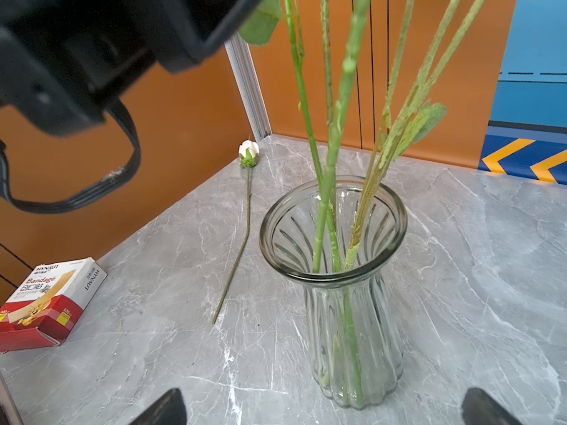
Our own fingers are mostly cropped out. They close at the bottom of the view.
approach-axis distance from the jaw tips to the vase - 10.7 cm.
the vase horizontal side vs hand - Right.
